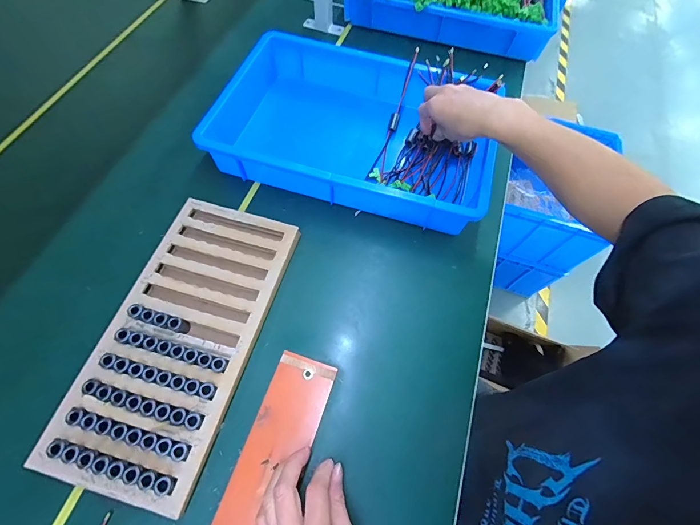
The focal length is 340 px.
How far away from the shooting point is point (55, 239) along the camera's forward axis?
1.685 ft

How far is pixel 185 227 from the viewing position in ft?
1.585

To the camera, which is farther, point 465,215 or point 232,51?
point 232,51

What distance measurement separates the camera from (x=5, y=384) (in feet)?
1.346

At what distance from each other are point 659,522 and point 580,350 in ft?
2.617

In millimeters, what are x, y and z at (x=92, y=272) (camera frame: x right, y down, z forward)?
(-374, 14, 493)

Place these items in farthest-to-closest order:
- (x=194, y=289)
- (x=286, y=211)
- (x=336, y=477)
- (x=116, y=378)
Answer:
(x=286, y=211), (x=194, y=289), (x=116, y=378), (x=336, y=477)

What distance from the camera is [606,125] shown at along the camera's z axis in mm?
1695

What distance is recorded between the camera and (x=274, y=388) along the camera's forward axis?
0.411 meters

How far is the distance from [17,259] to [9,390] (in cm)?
19.4

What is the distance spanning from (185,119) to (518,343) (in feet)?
3.365

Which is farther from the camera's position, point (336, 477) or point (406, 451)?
point (406, 451)

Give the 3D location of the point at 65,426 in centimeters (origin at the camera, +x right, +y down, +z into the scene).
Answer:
(-30.5, 17.6, 36.5)

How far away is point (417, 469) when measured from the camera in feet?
1.304

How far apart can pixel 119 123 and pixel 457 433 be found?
743 millimetres

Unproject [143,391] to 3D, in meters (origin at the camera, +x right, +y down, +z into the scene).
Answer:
(-0.232, 0.145, 0.383)

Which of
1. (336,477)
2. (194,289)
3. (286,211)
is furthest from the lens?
(286,211)

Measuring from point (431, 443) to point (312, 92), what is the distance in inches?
24.13

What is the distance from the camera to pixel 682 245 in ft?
0.989

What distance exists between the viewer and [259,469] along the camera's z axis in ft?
1.211

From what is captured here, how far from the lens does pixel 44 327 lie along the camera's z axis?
0.452 meters

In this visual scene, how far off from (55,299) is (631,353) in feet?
2.218

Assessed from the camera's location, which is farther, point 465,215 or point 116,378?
point 465,215
